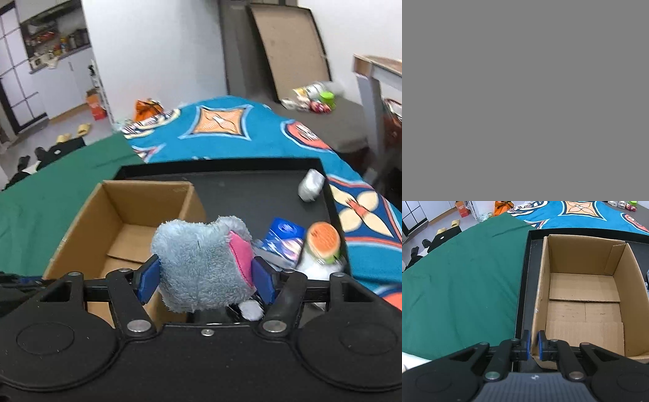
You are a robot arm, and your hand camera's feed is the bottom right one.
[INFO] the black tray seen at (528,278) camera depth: 0.306 m
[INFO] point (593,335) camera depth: 0.209 m
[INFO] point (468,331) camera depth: 0.278 m
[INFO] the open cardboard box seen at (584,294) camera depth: 0.248 m
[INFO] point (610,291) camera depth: 0.238 m
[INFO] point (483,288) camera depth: 0.331 m
